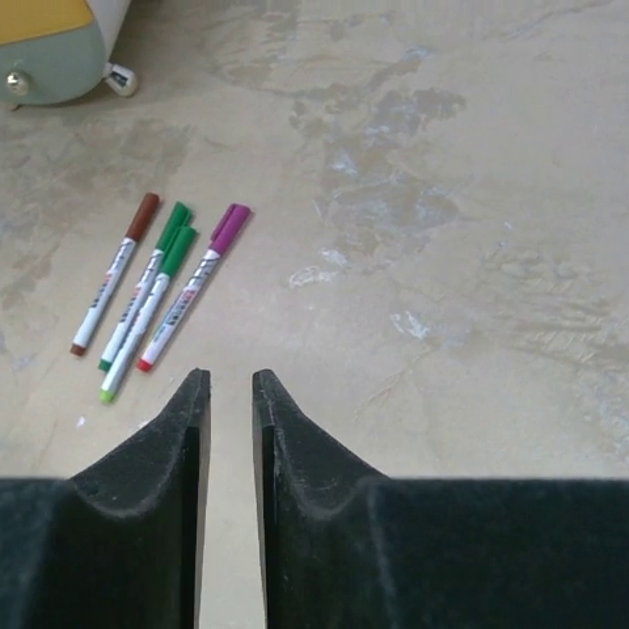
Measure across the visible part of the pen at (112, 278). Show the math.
Actual size ≈ 14.2 cm
Edge pixels: (74, 354), (155, 194)
Apparent size = sqrt((155 - 74)^2 + (354 - 194)^2) = 179 px
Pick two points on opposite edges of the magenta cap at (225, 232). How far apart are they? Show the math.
Actual size ≈ 4.0 cm
Edge pixels: (214, 251), (243, 206)
Apparent size = sqrt((243 - 214)^2 + (251 - 206)^2) = 54 px
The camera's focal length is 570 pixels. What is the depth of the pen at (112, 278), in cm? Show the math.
Distance = focal length * actual size / apparent size = 570 * 14.2 / 179 = 45.2 cm
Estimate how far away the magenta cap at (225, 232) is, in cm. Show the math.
Distance = focal length * actual size / apparent size = 570 * 4.0 / 54 = 42.2 cm
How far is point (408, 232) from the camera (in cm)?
36.3
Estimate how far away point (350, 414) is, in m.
0.337
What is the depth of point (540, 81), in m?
0.363
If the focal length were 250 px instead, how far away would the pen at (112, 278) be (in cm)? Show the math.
Distance = focal length * actual size / apparent size = 250 * 14.2 / 179 = 19.8 cm
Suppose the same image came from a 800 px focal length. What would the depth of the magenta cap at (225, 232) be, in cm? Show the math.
Distance = focal length * actual size / apparent size = 800 * 4.0 / 54 = 59.3 cm
